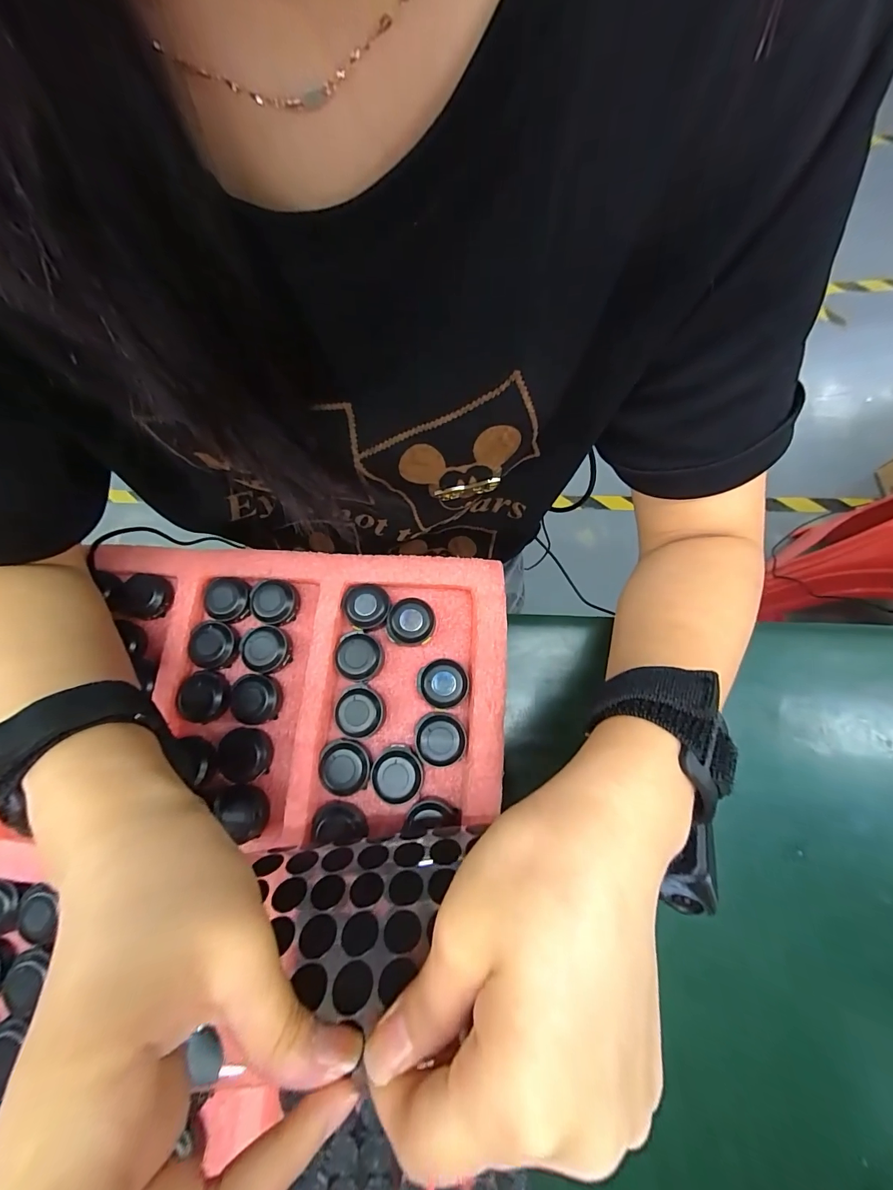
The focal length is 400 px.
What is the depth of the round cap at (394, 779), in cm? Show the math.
Opposite edges: (397, 747), (397, 804)
Physical size ≈ 3.3 cm
Size in the image = 804 - 747 = 57 px
Distance = focal length * physical size / size in the image = 400 * 3.3 / 57 = 23.2 cm
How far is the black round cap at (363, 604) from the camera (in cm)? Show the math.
Opposite edges: (342, 606), (390, 606)
Physical size ≈ 3.0 cm
Size in the image = 390 - 342 = 48 px
Distance = focal length * physical size / size in the image = 400 * 3.0 / 48 = 25.0 cm
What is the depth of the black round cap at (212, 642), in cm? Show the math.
Opposite edges: (188, 645), (237, 645)
Physical size ≈ 3.1 cm
Size in the image = 237 - 188 = 49 px
Distance = focal length * physical size / size in the image = 400 * 3.1 / 49 = 25.3 cm
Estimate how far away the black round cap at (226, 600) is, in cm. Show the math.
Opposite edges: (203, 600), (248, 600)
Physical size ≈ 2.9 cm
Size in the image = 248 - 203 = 45 px
Distance = focal length * physical size / size in the image = 400 * 2.9 / 45 = 25.8 cm
